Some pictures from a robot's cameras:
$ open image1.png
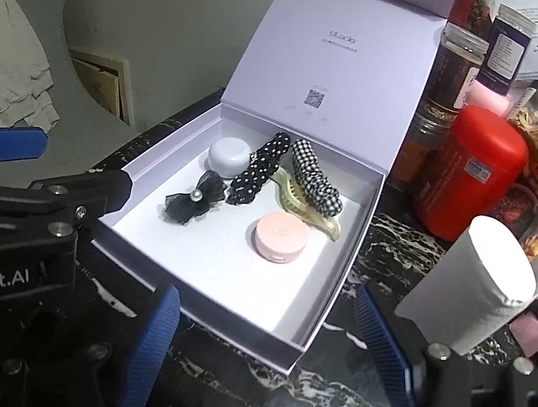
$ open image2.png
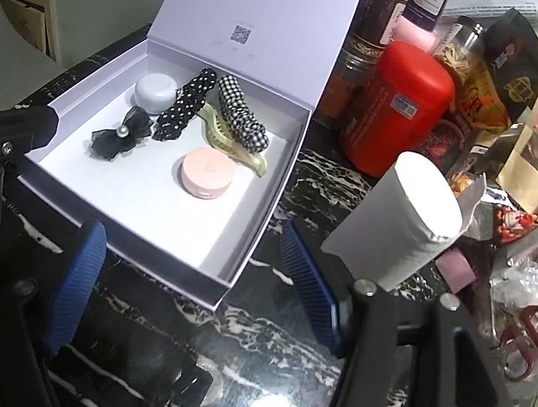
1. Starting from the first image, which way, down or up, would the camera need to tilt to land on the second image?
Down.
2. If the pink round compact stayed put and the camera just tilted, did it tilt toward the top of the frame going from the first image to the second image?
No.
